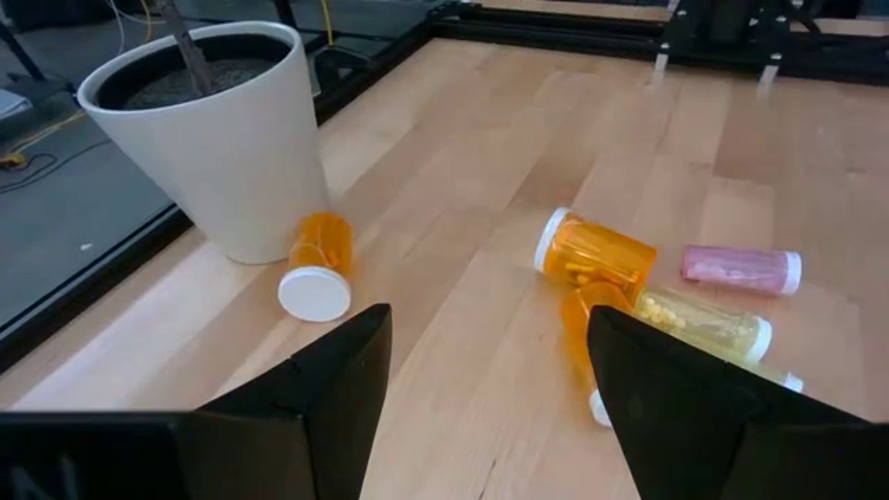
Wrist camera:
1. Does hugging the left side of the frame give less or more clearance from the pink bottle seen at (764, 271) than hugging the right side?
More.
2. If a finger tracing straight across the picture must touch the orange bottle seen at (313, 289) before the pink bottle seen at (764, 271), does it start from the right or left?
Left.
